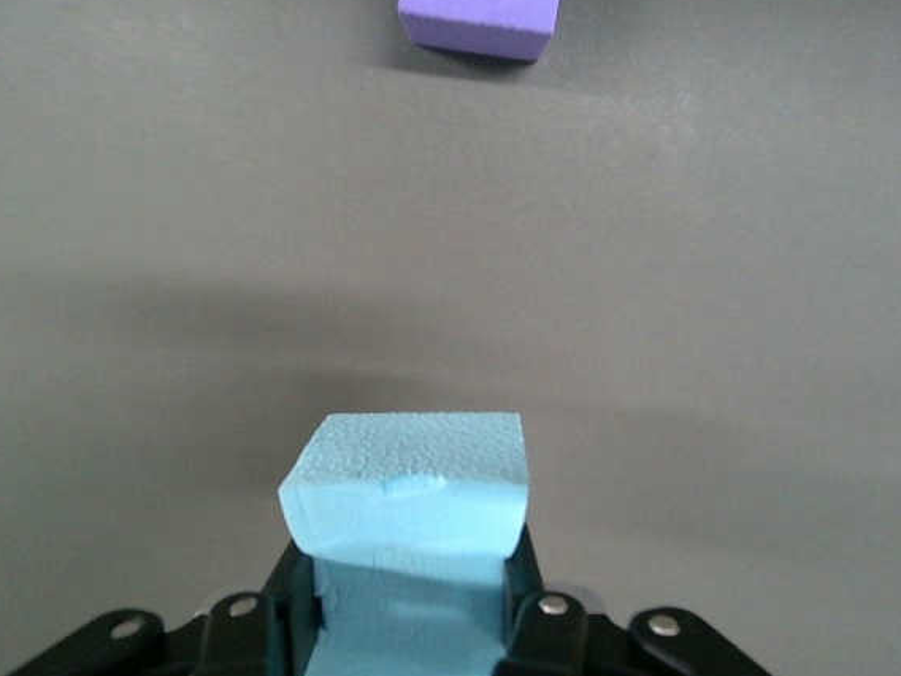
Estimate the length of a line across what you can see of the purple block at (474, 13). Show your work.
Actual size ≈ 6.2 cm
Edge pixels: (398, 13), (557, 13)
Size in the image = 557 − 398 = 159 px
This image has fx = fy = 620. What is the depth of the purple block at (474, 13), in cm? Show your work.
Depth = focal length × actual size / size in the image = 620 × 6.2 / 159 = 24.2 cm
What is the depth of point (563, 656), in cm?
9.9
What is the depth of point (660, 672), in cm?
9.9
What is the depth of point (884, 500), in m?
0.341
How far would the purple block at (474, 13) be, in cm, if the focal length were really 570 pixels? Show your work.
Depth = focal length × actual size / size in the image = 570 × 6.2 / 159 = 22.2 cm
